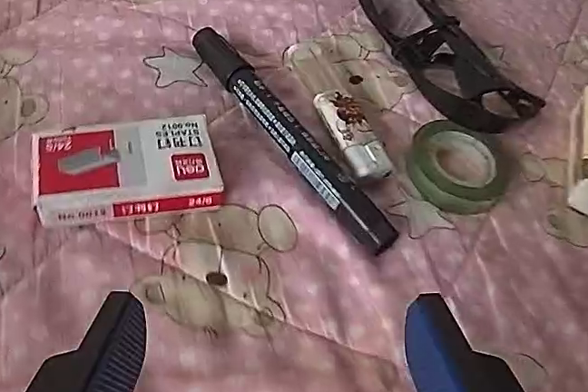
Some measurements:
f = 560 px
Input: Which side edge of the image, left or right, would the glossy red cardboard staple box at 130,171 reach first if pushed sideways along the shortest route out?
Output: Left.
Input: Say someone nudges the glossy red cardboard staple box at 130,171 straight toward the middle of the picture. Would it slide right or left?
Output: Right.
